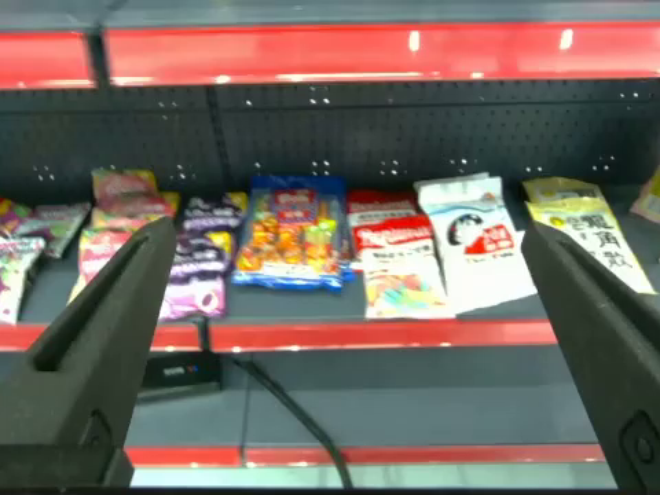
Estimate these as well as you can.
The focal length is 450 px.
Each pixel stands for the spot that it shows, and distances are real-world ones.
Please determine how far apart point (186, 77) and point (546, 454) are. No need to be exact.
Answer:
Approximately 99 cm
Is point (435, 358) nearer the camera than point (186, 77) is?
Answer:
No
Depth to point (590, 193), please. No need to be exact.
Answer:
Approximately 80 cm
